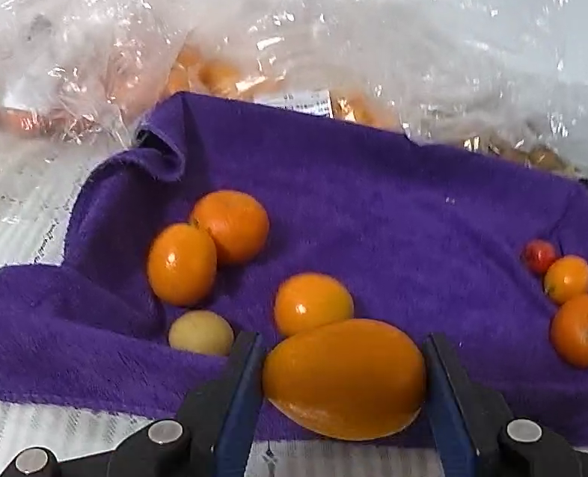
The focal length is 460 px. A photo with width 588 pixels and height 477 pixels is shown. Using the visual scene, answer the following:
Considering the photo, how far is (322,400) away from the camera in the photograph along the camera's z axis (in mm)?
102

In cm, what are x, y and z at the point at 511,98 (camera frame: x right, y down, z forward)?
(17.7, -11.6, 33.7)

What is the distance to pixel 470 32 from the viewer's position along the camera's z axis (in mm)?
327

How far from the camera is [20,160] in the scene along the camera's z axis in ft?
0.885

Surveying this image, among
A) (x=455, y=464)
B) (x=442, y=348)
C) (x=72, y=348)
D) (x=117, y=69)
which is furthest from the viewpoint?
(x=117, y=69)

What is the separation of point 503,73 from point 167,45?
26.9cm

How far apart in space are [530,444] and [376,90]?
0.306 meters

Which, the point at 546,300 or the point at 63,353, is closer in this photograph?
the point at 63,353

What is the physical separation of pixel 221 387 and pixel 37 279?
0.343 ft

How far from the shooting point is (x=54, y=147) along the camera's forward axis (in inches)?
11.27

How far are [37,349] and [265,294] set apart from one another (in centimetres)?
11.1

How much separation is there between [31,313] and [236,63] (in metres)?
0.230

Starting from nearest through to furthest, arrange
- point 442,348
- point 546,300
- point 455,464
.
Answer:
1. point 455,464
2. point 442,348
3. point 546,300

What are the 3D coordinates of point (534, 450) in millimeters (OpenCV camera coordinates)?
(41, 38, 66)

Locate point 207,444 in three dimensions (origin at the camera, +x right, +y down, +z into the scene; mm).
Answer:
(-16, 37, 77)

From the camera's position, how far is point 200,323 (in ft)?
0.581

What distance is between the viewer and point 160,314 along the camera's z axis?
0.640 ft

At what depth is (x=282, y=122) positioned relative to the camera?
307 millimetres

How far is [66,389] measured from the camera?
156 millimetres

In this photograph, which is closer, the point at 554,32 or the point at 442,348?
the point at 442,348

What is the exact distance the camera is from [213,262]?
0.204 metres

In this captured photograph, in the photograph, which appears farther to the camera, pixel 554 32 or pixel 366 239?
pixel 554 32

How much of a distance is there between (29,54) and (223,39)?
147mm
